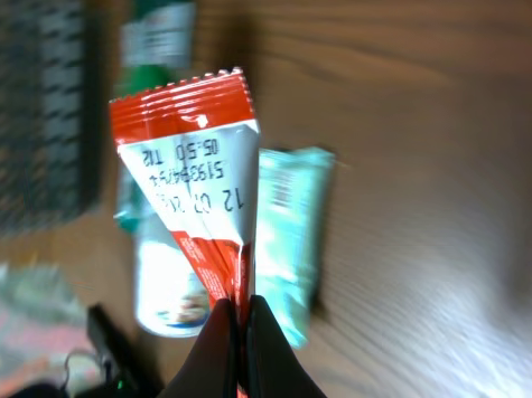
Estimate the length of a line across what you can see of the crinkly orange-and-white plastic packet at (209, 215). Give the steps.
Real size ≈ 5.7 cm
Edges: (171, 84), (242, 323)
Size in the image = √((242 − 171)² + (323 − 84)²) = 249 px
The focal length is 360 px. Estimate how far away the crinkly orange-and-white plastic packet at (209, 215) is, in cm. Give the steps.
Depth = focal length × real size ÷ size in the image = 360 × 5.7 ÷ 249 = 8.2 cm
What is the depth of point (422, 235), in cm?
19.3
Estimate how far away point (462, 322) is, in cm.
18.0
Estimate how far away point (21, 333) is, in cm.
95.8
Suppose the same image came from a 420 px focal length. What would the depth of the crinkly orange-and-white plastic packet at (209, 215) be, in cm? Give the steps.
Depth = focal length × real size ÷ size in the image = 420 × 5.7 ÷ 249 = 9.6 cm
